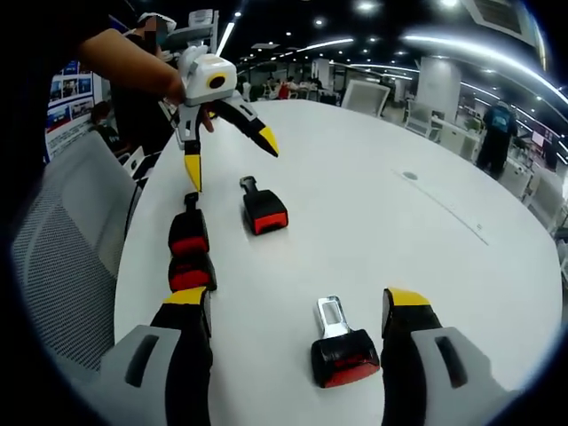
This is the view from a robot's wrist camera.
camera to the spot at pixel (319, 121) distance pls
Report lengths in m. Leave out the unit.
0.824
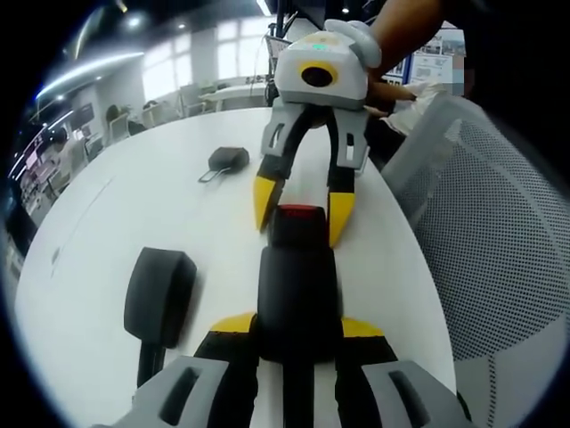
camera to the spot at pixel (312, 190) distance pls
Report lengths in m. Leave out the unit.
0.227
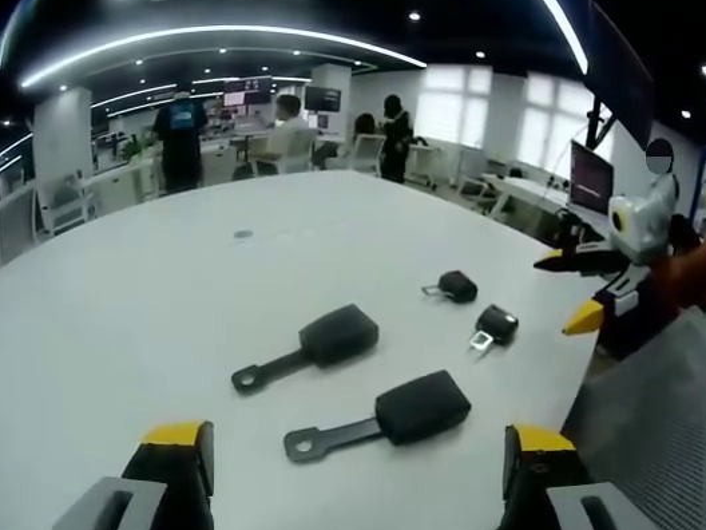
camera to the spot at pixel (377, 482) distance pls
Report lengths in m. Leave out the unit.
0.167
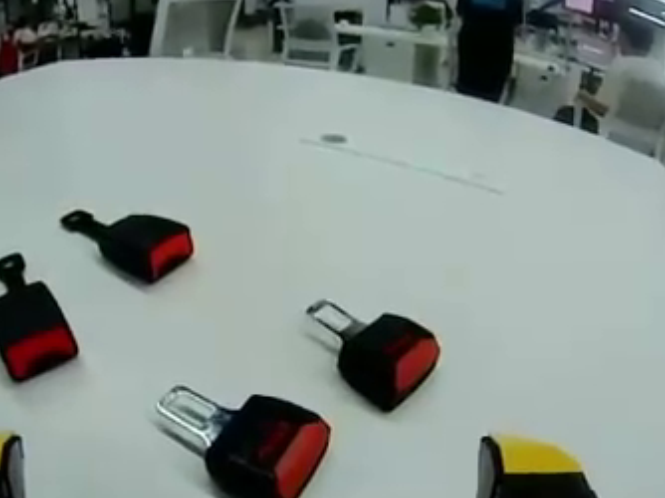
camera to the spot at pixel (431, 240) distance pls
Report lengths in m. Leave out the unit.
0.405
